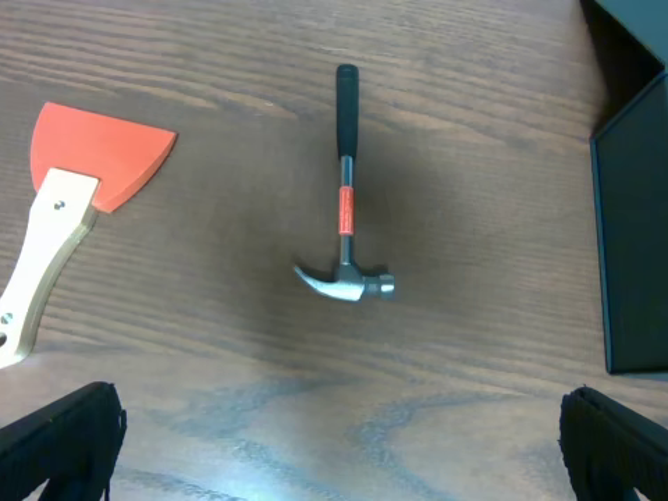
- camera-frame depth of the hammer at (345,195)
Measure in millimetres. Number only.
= 311
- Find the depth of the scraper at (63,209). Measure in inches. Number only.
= 12
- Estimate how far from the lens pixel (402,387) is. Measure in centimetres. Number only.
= 28
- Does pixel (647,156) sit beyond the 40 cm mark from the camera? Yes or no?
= No
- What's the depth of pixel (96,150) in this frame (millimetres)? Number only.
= 314
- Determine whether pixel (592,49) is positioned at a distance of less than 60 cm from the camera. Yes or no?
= Yes
